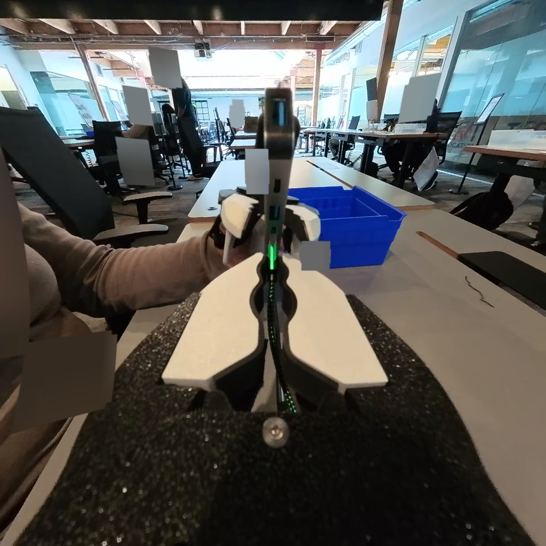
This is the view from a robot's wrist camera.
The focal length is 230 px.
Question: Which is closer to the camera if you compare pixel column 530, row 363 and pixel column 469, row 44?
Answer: Pixel column 530, row 363

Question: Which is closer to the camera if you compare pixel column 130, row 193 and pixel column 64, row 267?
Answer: Pixel column 64, row 267

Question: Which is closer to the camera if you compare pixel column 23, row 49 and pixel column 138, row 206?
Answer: Pixel column 138, row 206

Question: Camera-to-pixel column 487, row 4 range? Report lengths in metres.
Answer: 3.58 m

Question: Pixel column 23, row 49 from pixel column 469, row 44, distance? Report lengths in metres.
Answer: 8.69 m

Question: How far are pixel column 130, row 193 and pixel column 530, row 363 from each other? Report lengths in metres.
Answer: 4.49 m

